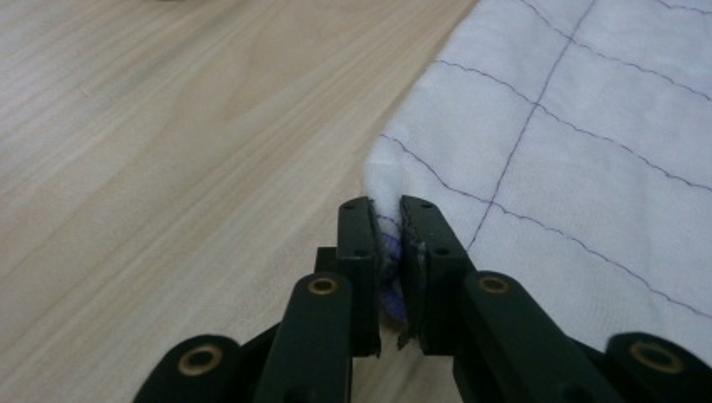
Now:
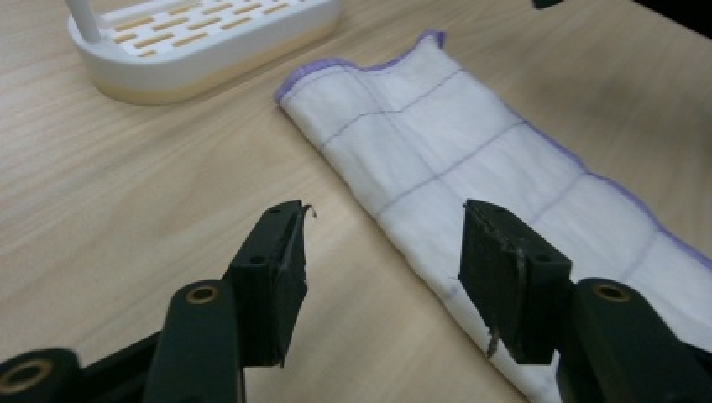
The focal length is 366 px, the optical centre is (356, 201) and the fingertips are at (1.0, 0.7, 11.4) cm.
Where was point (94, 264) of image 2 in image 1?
[169, 152]
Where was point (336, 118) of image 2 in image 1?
out of view
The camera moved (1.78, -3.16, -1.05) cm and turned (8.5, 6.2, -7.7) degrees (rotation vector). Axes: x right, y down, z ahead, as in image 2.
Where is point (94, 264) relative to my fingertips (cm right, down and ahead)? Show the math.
Match in image 1: (169, 152)
Lens distortion: small
With the camera's turn undone = (169, 152) rotated by (-8.5, -6.2, 7.7) degrees = (124, 177)
Disparity in y = 177 - 264 = -87 px
Pixels from centre = 177 - 201 = -24 px
Depth = (focal length · move down - pixels from centre · move ahead) / disparity = (366 · (-3.16) - (-24) · (-1.05)) / (-87) = (-1156.56 - 25.2) / (-87) = -1181.76 / (-87) = 13.6 cm
Right of the camera = (x - centre x) · depth / focal length = (94 - 356) · 13.6 / 366 = -9.7 cm
Down from the camera = (y - centre y) · depth / focal length = (264 - 201) · 13.6 / 366 = 2.3 cm
Offset = (right, down, depth) - fingertips = (-9.7, 2.3, 13.6) - (1.0, 0.7, 11.4) = (-10.7, 1.6, 2.2) cm
Would closing now pinch that exact spot? no
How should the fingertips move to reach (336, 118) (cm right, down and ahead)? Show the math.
Match in image 1: out of view, so can't triangulate
Depth by eye ≈ 18.4 cm
Right of the camera = (x - centre x) · depth / focal length = (336 - 356) · 18.4 / 366 = -1.0 cm
Down from the camera = (y - centre y) · depth / focal length = (118 - 201) · 18.4 / 366 = -4.2 cm
Offset = (right, down, depth) - fingertips = (-1.0, -4.2, 18.4) - (1.0, 0.7, 11.4) = (-2.0, -4.9, 7.0) cm
Would closing now pinch that exact spot? no
